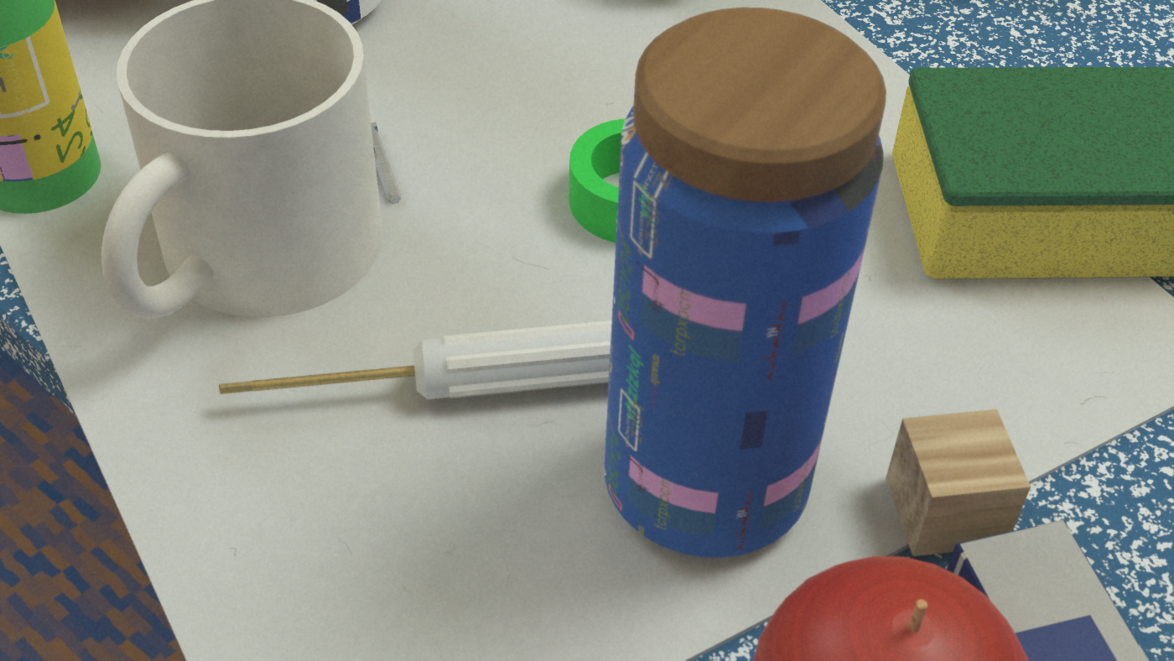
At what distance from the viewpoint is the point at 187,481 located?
17.17 inches

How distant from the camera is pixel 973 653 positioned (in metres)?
0.334

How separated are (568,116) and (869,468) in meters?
0.193

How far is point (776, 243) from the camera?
1.067 feet

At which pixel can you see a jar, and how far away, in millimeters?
(735, 271), 332 millimeters

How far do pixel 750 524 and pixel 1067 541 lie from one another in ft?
0.287

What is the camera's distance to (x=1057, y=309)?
0.494 metres

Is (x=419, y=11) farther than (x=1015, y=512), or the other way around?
(x=419, y=11)

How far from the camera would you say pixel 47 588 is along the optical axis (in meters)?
1.240

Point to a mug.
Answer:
[248,188]

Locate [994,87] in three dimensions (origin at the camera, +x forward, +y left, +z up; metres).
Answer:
(0.512, -0.144, 0.085)

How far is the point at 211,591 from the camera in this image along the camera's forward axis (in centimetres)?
41.0

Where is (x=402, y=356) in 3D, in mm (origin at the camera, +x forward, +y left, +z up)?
(472, 60, -9)

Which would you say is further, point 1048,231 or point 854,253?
point 1048,231

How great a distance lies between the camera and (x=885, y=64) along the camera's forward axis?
58.7cm

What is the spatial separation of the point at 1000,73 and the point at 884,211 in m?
0.063

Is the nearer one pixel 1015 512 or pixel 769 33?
pixel 769 33

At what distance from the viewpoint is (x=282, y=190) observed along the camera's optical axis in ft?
1.464

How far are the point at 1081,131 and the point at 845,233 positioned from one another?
0.661 ft
